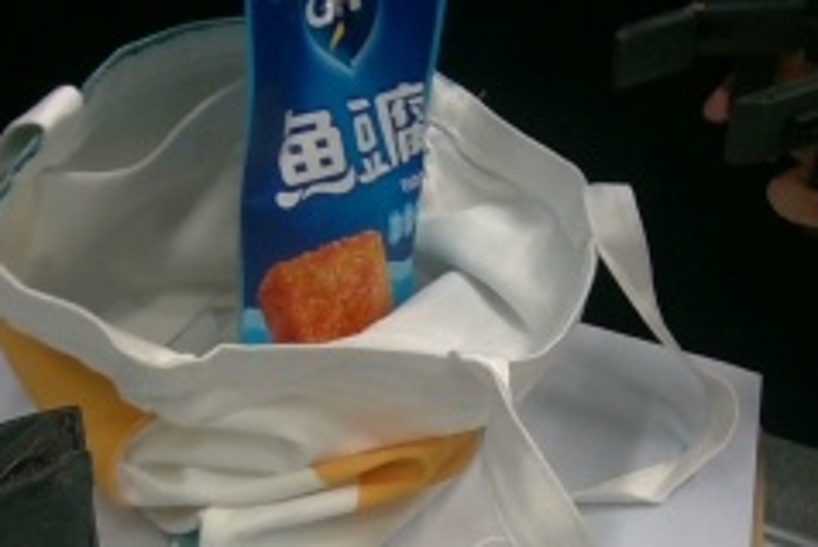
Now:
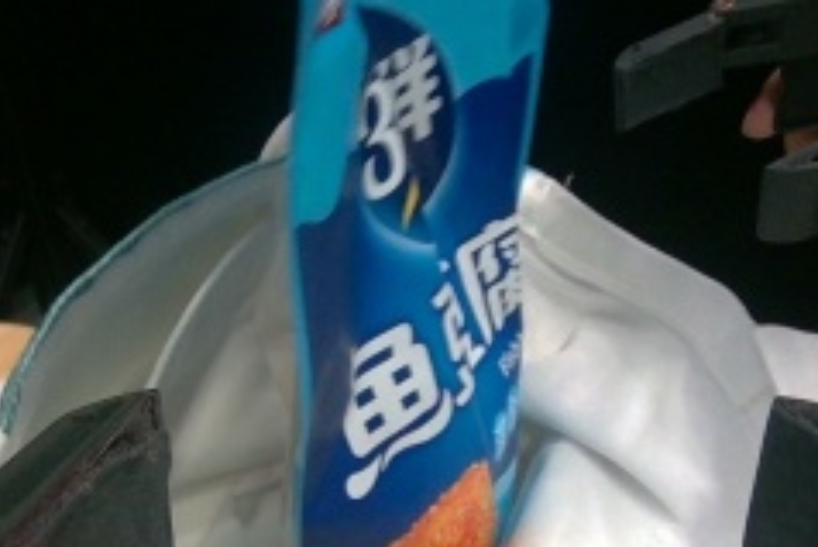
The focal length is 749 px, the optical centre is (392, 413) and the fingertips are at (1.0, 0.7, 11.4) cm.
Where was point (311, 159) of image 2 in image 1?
out of view
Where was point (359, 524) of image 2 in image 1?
[283, 228]
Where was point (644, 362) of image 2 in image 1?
[524, 231]
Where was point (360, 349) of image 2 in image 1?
[294, 117]
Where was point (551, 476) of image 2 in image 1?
[439, 284]
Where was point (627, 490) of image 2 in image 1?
[497, 309]
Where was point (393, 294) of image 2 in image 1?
[320, 91]
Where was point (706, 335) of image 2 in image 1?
[564, 207]
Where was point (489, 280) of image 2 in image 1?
[399, 125]
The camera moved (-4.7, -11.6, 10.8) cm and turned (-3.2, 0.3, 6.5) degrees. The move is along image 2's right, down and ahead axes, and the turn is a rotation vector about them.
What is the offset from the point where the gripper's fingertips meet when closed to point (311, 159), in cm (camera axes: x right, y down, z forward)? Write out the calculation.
Same point in image 1: out of view, so can't triangulate
Depth ≈ 13.9 cm
Right of the camera = (x − centre x) × depth ÷ focal length = (311 − 392) × 13.9 ÷ 749 = -1.5 cm
Down from the camera = (y − centre y) × depth ÷ focal length = (159 − 413) × 13.9 ÷ 749 = -4.7 cm
From the fingertips = (right, down, depth) − fingertips = (-1.5, -4.7, 13.9) − (1.0, 0.7, 11.4) = (-2.5, -5.4, 2.5) cm
If I closed now, would that point be between the fingertips? no
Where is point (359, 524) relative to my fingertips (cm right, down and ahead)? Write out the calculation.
Same point in image 1: (283, 228)
Lens distortion: small
With the camera's turn undone = (283, 228) rotated by (3.2, -0.3, -6.5) degrees = (254, 197)
Parallax in y = 197 − 524 = -327 px
Pixels from centre = 197 − 413 = -216 px
Depth = (focal length × move down − pixels from centre × move ahead) ÷ parallax = (749 × (-11.6) − (-216) × 10.8) ÷ (-327) = (-8688.4 − (-2332.8)) ÷ (-327) = -6355.6 ÷ (-327) = 19.4 cm
Right of the camera = (x − centre x) × depth ÷ focal length = (359 − 392) × 19.4 ÷ 749 = -0.9 cm
Down from the camera = (y − centre y) × depth ÷ focal length = (524 − 413) × 19.4 ÷ 749 = 2.9 cm
From the fingertips = (right, down, depth) − fingertips = (-0.9, 2.9, 19.4) − (1.0, 0.7, 11.4) = (-1.9, 2.2, 8.0) cm
If I closed now, would that point be between the fingertips? no
